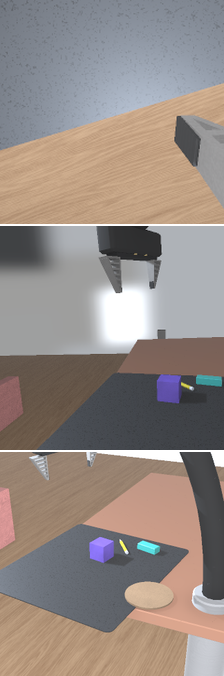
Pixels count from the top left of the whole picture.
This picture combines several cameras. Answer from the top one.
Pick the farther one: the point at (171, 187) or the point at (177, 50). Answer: The point at (171, 187).
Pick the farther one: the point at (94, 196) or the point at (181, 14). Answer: The point at (94, 196).
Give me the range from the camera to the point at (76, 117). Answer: Approx. 36.4 cm.
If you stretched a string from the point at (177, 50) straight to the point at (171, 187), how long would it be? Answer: Approx. 136.1 cm.
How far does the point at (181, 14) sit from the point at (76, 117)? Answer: Approx. 14.1 cm.
